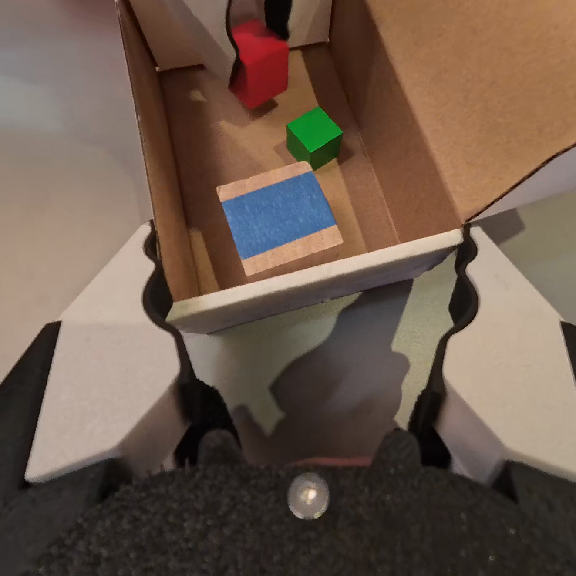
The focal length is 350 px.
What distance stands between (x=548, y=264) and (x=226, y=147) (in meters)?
0.178

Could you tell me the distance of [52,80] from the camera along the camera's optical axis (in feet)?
0.639

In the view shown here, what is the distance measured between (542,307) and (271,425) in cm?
11.4

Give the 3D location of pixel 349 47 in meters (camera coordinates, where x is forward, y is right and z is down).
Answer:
(0.168, 0.032, -0.125)

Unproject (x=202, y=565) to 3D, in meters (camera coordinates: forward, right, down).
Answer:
(0.048, -0.010, 0.034)

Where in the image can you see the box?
[304, 296]

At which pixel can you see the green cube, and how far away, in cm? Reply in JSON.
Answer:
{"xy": [314, 137], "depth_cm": 16.2}

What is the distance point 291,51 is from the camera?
0.647 ft

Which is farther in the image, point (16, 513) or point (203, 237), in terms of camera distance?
point (203, 237)

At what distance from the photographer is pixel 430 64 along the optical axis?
0.413 ft

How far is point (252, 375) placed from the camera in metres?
0.161

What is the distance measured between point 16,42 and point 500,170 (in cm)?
26.5

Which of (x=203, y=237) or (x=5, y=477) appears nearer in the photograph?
(x=5, y=477)

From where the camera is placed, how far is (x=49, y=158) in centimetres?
18.5

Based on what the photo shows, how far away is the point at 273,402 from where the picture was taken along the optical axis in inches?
6.23

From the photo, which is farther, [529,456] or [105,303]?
[105,303]

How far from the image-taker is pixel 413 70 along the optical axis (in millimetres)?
128

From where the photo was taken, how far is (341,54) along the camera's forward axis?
0.179 meters

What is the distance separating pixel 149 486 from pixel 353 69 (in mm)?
192
